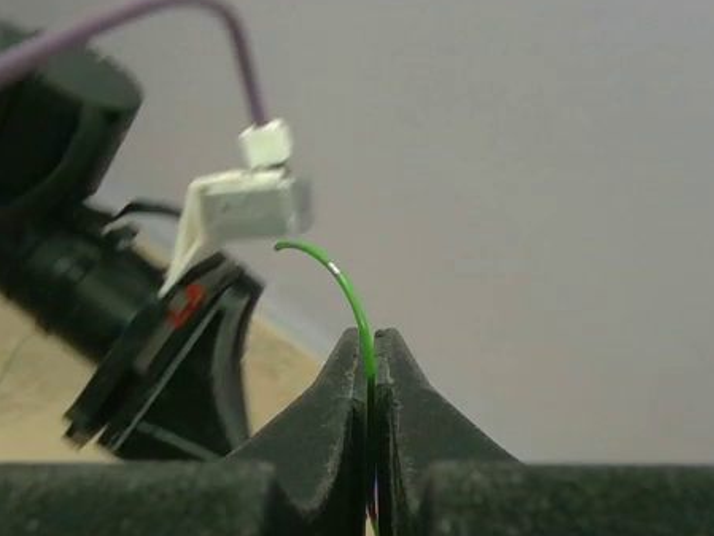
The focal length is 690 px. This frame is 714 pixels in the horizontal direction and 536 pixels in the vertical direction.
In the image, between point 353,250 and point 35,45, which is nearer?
point 35,45

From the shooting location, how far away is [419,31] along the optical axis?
64.9 cm

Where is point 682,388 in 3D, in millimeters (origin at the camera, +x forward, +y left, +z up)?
(665, -320, -119)

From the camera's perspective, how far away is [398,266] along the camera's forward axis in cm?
77.6

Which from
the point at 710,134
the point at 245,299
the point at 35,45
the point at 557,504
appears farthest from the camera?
the point at 710,134

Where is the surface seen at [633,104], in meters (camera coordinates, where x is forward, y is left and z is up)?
(0.580, -0.236, 0.139)

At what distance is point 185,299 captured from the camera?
30.3 centimetres

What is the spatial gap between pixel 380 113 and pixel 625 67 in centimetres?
24.2

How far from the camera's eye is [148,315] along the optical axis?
303mm

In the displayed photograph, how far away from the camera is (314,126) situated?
2.470 ft

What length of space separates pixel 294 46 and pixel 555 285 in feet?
1.193

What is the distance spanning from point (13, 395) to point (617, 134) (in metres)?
0.617

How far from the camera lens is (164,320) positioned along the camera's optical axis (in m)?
0.305

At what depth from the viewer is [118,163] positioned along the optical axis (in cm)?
93.1

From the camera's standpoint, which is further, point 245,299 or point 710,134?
point 710,134

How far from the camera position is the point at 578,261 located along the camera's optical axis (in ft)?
2.184

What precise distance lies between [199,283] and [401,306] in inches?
19.85

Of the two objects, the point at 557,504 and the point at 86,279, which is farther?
the point at 86,279

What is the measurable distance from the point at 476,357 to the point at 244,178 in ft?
1.737

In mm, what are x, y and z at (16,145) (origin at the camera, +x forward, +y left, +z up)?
(291, 142, 51)

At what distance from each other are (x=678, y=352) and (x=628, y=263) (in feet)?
0.332

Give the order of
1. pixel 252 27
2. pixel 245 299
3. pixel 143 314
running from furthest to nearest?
pixel 252 27 → pixel 245 299 → pixel 143 314

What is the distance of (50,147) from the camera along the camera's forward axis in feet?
0.962
